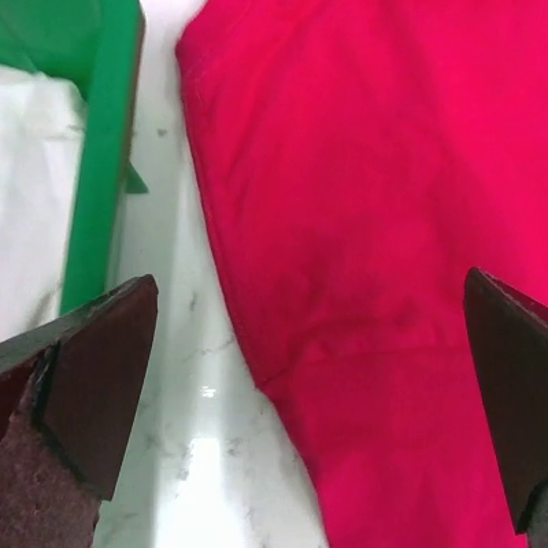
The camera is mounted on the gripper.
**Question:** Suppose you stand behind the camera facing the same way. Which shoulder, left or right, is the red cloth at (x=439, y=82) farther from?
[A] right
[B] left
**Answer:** B

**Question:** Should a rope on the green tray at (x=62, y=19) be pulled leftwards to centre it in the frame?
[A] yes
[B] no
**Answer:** B

